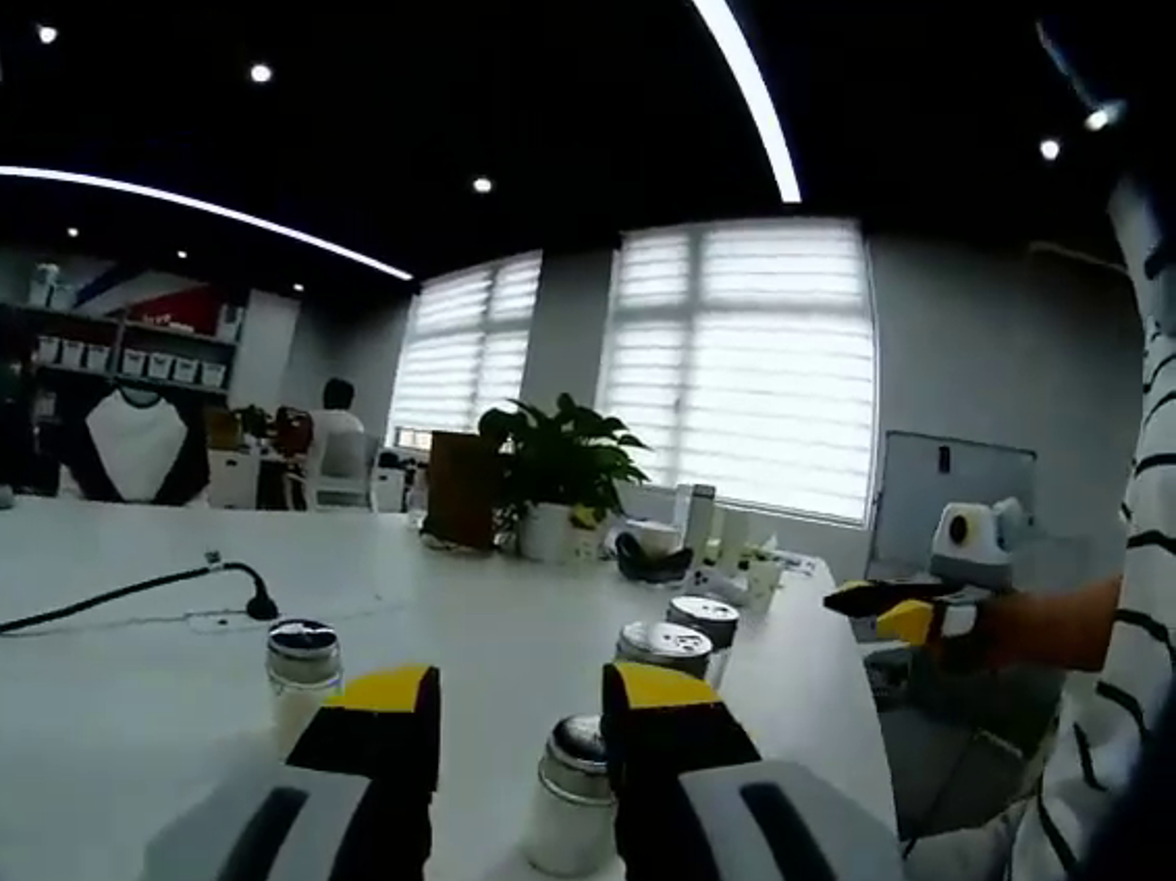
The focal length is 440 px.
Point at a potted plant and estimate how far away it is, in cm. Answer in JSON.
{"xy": [564, 460], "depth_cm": 92.9}
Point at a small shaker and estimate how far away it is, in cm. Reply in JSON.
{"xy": [568, 838], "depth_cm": 18.2}
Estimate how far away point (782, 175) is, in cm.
148.9
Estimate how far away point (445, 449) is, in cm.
99.9
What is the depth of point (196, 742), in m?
0.176
